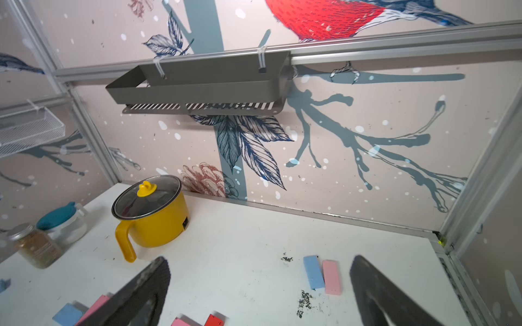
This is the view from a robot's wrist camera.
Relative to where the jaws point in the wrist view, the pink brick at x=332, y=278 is 29.6 centimetres down.
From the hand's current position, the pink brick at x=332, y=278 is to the right.
